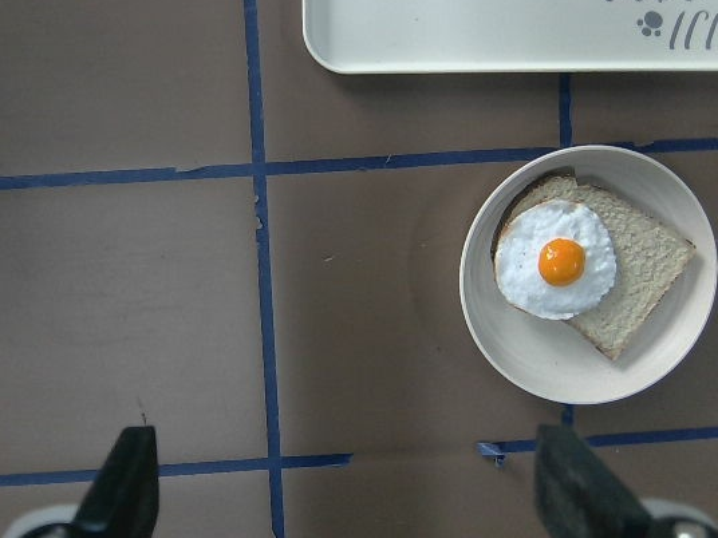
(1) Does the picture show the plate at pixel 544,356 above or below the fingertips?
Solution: above
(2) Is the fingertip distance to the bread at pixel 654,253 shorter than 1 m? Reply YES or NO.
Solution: YES
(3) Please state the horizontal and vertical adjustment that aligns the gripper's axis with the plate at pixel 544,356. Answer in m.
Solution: right 0.185 m, down 0.089 m
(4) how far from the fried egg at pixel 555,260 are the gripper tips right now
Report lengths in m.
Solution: 0.348 m
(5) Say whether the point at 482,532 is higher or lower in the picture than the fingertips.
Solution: lower
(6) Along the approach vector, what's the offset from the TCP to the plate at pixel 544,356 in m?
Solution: 0.327 m
